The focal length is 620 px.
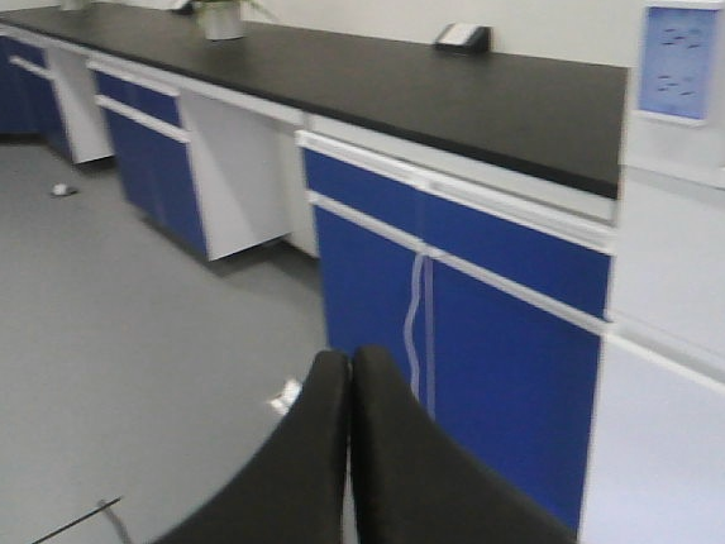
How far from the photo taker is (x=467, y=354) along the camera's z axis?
123.3 centimetres

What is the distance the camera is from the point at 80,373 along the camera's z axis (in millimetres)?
1764

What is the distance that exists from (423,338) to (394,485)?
126.7 centimetres

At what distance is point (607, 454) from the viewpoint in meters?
0.910

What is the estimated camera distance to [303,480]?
2.97 inches

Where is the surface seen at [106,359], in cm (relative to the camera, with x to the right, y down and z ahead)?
(-73.7, 25.3, 181.4)

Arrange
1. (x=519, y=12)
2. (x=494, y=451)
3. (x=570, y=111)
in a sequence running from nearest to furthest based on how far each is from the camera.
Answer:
1. (x=570, y=111)
2. (x=494, y=451)
3. (x=519, y=12)

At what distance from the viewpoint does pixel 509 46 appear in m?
1.513

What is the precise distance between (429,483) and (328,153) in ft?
4.262

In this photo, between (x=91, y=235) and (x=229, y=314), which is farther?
(x=91, y=235)

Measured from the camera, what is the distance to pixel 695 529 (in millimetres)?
830

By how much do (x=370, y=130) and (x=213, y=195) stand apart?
103.3 centimetres

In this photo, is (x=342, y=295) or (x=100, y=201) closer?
(x=342, y=295)

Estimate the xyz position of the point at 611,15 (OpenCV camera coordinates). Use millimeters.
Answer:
(515, -530, 1279)

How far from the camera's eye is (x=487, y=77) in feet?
4.542

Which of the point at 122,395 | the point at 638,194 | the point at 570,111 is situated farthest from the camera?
the point at 122,395

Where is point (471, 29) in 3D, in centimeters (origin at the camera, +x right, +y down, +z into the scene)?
(27.2, -60.5, 153.4)

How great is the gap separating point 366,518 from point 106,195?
315.6 cm

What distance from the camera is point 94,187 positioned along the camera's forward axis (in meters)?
3.058

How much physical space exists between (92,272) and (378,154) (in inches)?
58.74

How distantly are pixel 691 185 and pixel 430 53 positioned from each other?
1.124 meters

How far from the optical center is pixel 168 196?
2.276 meters

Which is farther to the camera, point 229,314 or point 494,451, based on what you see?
point 229,314
